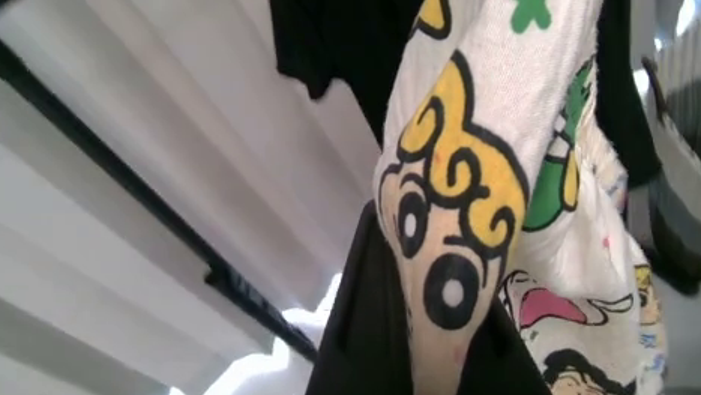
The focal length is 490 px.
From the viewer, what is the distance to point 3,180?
32.78 inches

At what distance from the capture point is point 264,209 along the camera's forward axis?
1203 mm

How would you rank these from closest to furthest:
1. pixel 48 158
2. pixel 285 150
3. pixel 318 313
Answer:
pixel 48 158 < pixel 285 150 < pixel 318 313

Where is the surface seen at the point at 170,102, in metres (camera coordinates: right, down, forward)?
(-0.356, -0.186, 0.978)

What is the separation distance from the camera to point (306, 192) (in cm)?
117.4

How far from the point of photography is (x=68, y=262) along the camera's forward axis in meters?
0.966

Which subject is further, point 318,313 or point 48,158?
point 318,313

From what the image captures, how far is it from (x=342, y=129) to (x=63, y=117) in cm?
74.2

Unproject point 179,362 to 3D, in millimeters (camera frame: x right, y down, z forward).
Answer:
(-442, 427, 1247)

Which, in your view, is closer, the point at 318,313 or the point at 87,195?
the point at 87,195

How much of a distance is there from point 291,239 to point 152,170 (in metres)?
0.406

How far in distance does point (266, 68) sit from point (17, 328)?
736mm

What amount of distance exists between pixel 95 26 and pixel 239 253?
1.918 feet

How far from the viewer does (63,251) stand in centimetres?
95.1

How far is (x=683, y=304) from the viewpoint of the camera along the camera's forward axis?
3.369 ft

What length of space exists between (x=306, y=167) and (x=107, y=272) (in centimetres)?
48.2

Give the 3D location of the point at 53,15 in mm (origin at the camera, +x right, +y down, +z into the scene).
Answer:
(-468, -286, 786)

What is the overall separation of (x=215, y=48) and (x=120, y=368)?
2.626 feet

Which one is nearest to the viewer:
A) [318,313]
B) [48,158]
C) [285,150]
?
[48,158]

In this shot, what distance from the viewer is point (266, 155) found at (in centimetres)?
107.8

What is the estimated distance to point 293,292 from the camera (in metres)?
1.335

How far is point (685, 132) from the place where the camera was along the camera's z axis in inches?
45.67
